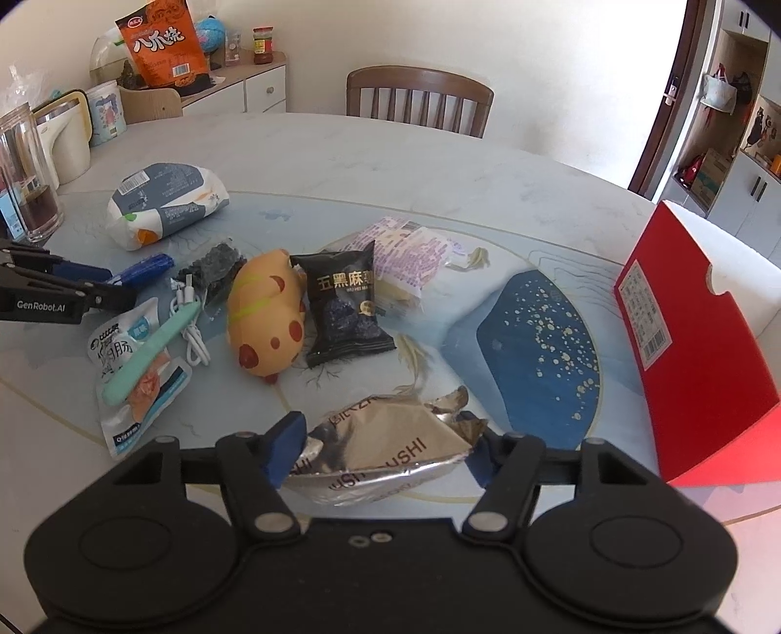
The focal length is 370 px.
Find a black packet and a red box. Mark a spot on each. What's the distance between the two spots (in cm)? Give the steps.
Black packet: pixel (340, 280), depth ≈ 21.4 cm
Red box: pixel (668, 298), depth ≈ 21.8 cm
Offset in the image plane ≈ 24.8 cm
Depth offset = 21.8 - 21.4 = 0.4 cm
Total distance = √(offset in the image plane² + depth offset²) = √(24.8² + 0.4²) = 24.8 cm
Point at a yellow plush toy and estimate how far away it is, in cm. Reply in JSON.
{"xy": [267, 311], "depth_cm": 19.3}
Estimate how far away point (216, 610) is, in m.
0.035
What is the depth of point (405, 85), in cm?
92.7
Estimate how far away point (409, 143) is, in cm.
48.3
